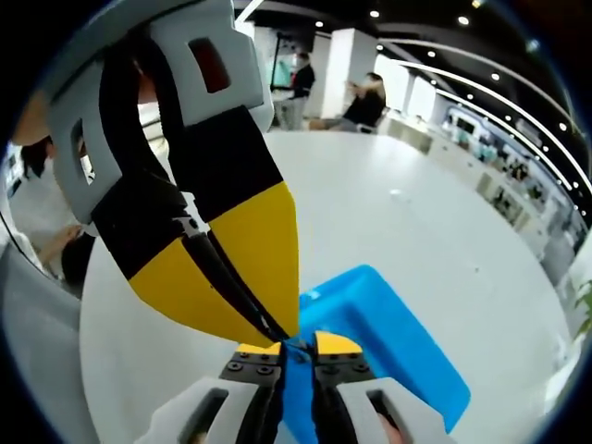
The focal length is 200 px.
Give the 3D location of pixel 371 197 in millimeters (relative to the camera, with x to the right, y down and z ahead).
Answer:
(140, -77, 357)

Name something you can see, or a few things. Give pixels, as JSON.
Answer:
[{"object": "tweezers", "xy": [237, 282]}]

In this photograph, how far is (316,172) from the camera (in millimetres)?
403

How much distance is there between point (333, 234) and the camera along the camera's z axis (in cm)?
27.0

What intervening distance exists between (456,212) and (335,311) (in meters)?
0.445

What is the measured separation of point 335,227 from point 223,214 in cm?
25.1

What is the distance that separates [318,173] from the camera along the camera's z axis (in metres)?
0.402

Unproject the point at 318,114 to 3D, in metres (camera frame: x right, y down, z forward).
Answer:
(0.352, -2.168, 2.976)

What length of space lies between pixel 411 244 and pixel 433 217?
0.136 metres

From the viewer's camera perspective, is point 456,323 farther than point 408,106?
No

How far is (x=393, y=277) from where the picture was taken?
22.6 cm

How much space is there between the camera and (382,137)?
80.6 centimetres

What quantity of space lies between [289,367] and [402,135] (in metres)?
3.031

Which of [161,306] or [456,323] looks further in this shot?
[456,323]

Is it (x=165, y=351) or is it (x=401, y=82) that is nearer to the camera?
(x=165, y=351)

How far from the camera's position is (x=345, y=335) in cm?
16.7

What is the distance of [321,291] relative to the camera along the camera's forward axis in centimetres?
15.1

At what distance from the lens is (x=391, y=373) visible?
0.450ft
